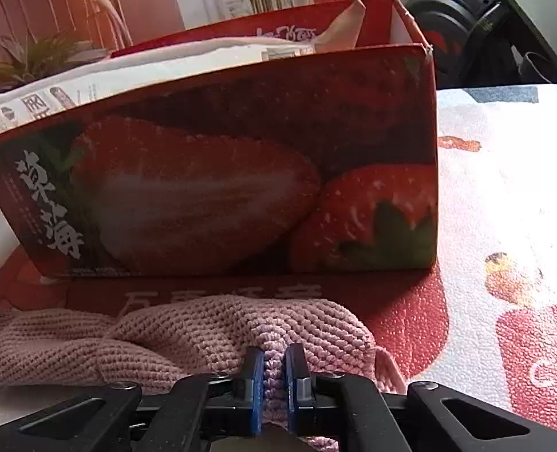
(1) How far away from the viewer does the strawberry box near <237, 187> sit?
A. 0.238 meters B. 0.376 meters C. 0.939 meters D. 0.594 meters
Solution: A
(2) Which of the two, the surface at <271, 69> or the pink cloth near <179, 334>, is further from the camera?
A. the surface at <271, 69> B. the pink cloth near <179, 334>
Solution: A
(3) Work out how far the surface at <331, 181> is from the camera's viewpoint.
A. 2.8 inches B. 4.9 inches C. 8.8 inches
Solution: C
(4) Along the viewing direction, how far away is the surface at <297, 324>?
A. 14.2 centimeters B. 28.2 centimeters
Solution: A
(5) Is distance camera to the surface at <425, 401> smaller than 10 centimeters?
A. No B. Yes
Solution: B
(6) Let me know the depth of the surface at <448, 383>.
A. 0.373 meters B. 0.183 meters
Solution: B
